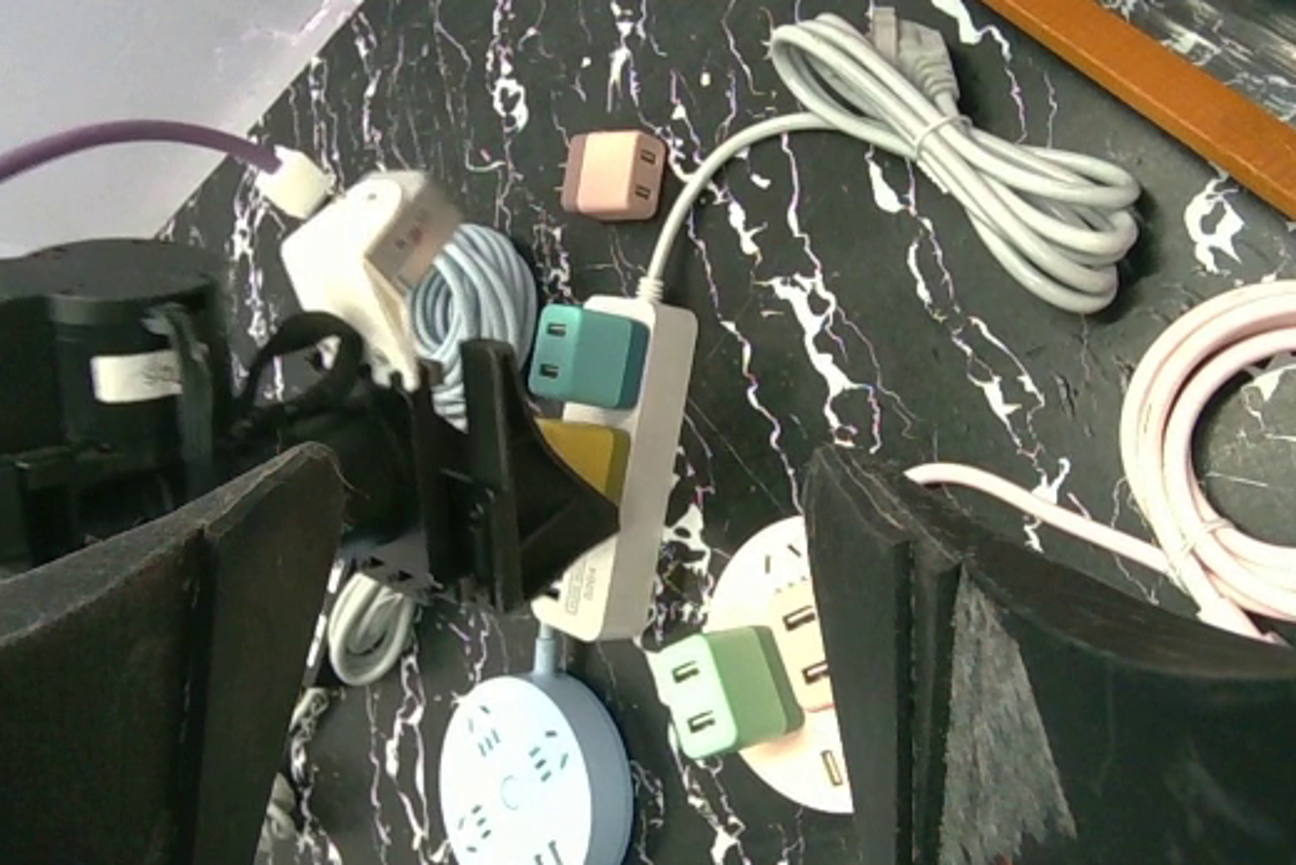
- distance camera the plug at (726, 694)
[cm] Tell me briefly.
- From the viewpoint of this photo, the plug at (726, 694) is 34.1 centimeters away.
- how wide would u say the plug at (726, 694) is
[cm] Tell me briefly.
- The plug at (726, 694) is roughly 4.7 centimeters across.
